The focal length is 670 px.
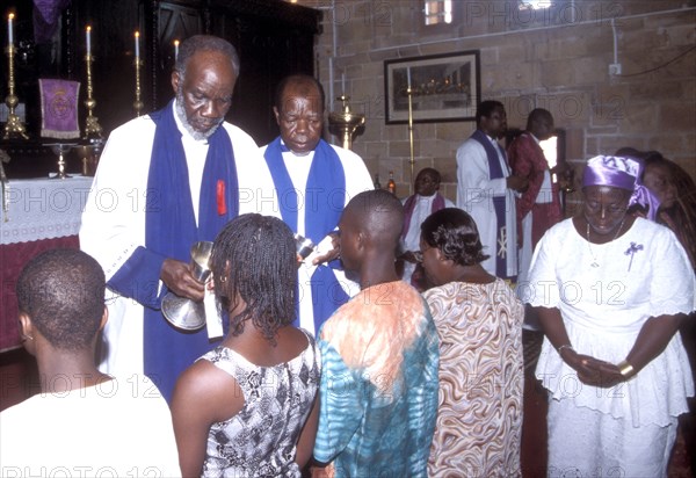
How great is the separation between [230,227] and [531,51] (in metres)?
7.17

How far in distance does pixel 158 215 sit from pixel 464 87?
267 inches

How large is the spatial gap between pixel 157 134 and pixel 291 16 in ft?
23.9

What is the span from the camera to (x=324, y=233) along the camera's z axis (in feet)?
10.6

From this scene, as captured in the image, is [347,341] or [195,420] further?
[347,341]

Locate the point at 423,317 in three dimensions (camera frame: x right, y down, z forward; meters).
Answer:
(0.25, 0.25, 2.18)

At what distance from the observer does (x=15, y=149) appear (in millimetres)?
5094

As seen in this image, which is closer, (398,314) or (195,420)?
(195,420)

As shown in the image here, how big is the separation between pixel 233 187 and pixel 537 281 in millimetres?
1367

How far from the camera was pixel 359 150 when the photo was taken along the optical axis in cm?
990

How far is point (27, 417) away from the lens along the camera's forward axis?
1.33 meters

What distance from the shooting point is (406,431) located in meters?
2.16

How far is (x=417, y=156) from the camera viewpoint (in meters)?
9.25

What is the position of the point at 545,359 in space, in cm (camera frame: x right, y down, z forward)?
(87, 53, 297)

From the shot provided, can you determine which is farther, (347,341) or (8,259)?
(8,259)

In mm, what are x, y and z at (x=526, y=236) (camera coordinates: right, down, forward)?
(1914, -31, 7234)

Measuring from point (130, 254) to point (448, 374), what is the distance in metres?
1.22

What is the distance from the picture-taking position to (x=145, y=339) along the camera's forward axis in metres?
2.60

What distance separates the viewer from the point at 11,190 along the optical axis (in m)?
3.87

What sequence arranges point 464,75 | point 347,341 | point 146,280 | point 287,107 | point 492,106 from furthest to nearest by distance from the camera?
point 464,75
point 492,106
point 287,107
point 146,280
point 347,341

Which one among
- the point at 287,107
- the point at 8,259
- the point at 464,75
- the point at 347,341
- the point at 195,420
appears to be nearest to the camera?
the point at 195,420

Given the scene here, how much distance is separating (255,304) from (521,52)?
287 inches

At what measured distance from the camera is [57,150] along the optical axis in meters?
4.71
